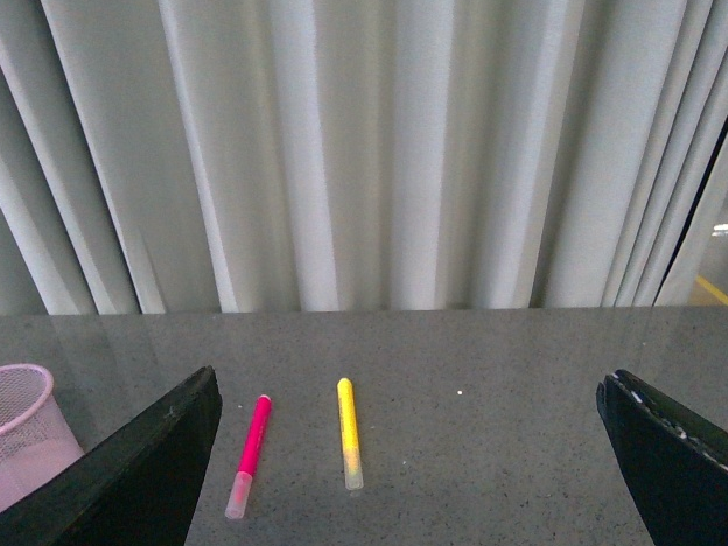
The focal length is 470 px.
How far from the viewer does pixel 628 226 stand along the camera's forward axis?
0.590 meters

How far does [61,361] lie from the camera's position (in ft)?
1.902

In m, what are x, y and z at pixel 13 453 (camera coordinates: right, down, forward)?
(-0.264, 0.136, 0.345)

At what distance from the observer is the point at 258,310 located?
2.301 ft

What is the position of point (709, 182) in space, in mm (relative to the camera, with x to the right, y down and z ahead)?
(418, -109, 557)

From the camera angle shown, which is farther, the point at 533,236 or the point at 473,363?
the point at 533,236

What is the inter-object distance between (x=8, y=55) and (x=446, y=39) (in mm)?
445

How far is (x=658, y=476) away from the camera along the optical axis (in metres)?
0.081

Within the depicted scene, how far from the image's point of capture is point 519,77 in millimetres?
526

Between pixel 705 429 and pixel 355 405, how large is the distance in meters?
0.439

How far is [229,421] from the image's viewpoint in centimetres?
48.0

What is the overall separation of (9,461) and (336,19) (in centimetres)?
49.8

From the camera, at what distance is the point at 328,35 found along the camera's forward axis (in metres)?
0.489

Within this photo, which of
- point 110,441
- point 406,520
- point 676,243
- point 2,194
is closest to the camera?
point 110,441

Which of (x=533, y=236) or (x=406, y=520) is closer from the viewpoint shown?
(x=406, y=520)

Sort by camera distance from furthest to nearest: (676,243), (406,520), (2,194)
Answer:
(676,243)
(2,194)
(406,520)

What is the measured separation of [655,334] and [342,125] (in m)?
0.479

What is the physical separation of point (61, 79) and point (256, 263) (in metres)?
0.311

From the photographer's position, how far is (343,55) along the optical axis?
52.2 centimetres

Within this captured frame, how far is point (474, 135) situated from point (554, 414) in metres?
0.348

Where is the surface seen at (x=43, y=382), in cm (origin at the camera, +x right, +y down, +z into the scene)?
(-27.1, 9.2, 38.8)

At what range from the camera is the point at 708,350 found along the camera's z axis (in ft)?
1.858

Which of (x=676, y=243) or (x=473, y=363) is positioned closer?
(x=473, y=363)
